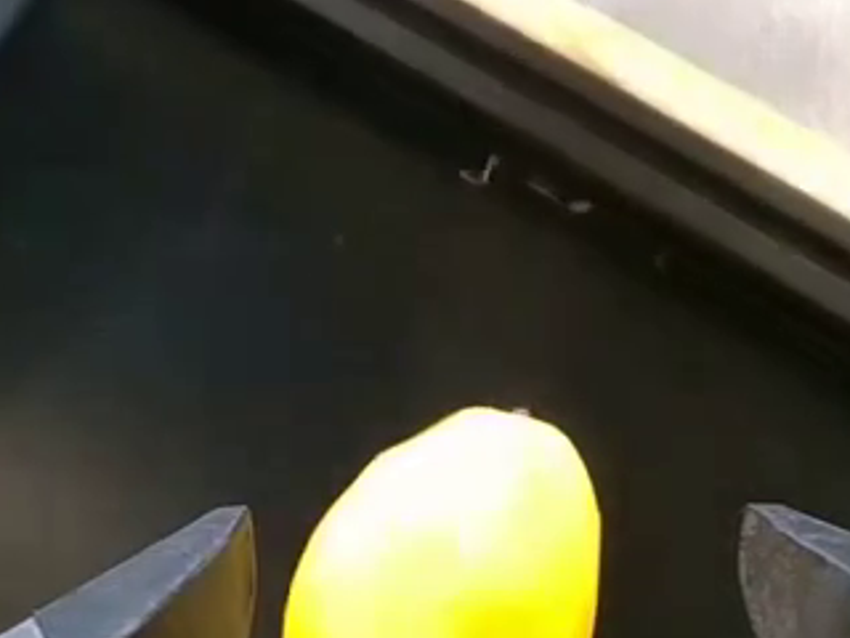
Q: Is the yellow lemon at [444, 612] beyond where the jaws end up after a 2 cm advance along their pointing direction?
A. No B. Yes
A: A
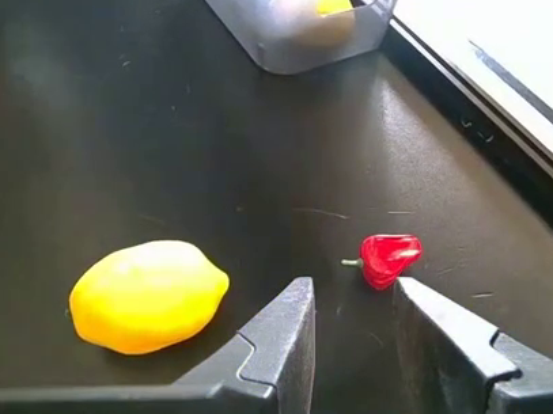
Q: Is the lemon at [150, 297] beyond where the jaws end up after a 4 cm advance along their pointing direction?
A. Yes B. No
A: A
